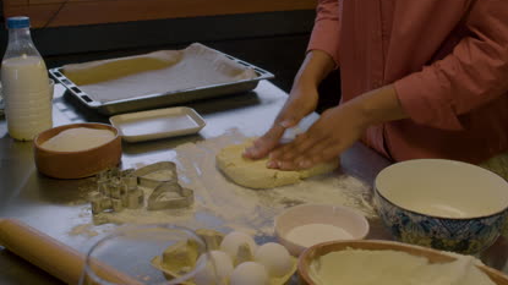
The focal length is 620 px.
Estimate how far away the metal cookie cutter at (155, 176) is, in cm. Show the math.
Opposite edges: (133, 174), (175, 164)
Physical size across the line of sight ≈ 8.0 cm
Size in the image = √((175 − 133)² + (174 − 164)²) = 43 px
Depth = focal length × physical size ÷ size in the image = 620 × 8.0 ÷ 43 = 115.3 cm
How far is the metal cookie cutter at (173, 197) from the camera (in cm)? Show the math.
Opposite edges: (147, 200), (193, 196)
Physical size across the line of sight ≈ 7.9 cm
Size in the image = √((193 − 147)² + (200 − 196)²) = 46 px
Depth = focal length × physical size ÷ size in the image = 620 × 7.9 ÷ 46 = 106.5 cm
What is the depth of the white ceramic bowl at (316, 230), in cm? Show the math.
Opposite edges: (278, 239), (365, 216)
Physical size across the line of sight ≈ 13.9 cm
Size in the image = √((365 − 278)² + (239 − 216)²) = 90 px
Depth = focal length × physical size ÷ size in the image = 620 × 13.9 ÷ 90 = 95.8 cm
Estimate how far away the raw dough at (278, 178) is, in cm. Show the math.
Opposite edges: (221, 149), (330, 172)
Physical size across the line of sight ≈ 20.6 cm
Size in the image = √((330 − 221)² + (172 − 149)²) = 111 px
Depth = focal length × physical size ÷ size in the image = 620 × 20.6 ÷ 111 = 115.1 cm
